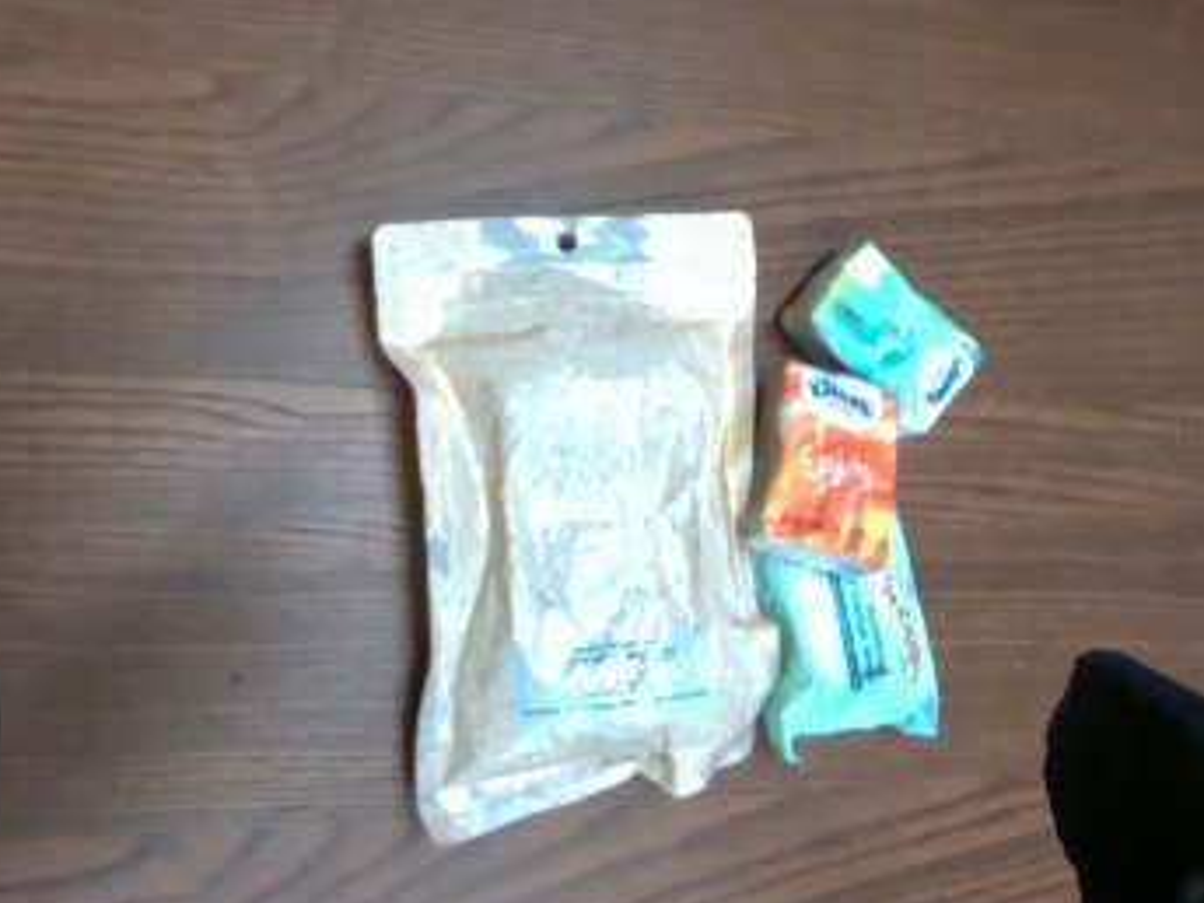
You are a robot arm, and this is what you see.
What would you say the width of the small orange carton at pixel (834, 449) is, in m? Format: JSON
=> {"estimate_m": 0.049}
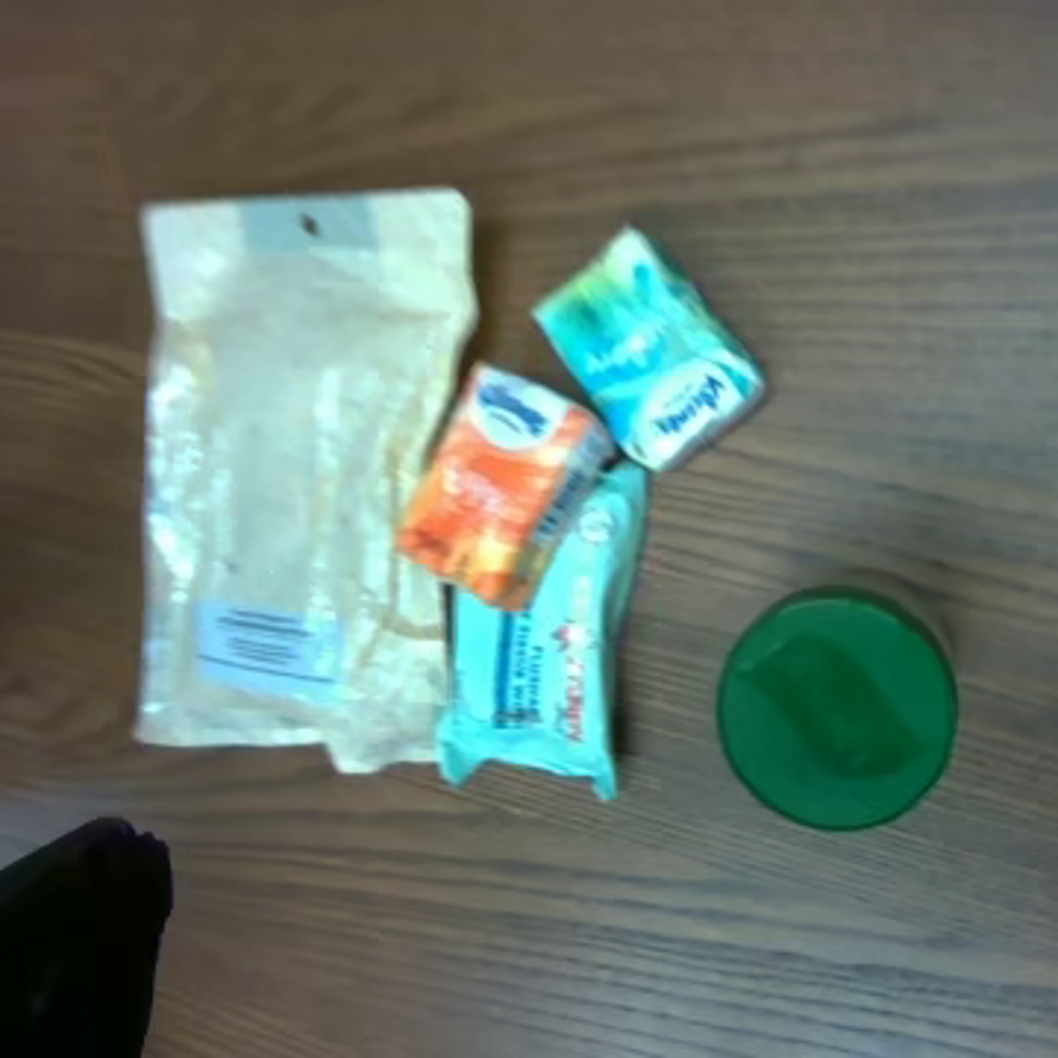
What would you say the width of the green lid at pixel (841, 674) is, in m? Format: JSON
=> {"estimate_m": 0.064}
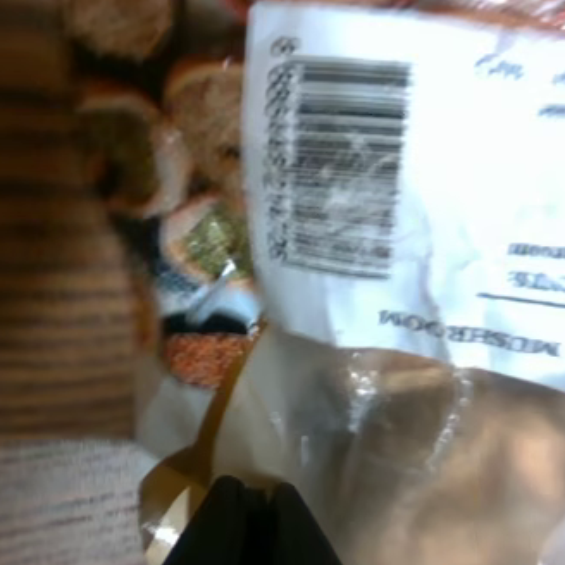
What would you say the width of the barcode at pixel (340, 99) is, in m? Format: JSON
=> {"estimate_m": 0.022}
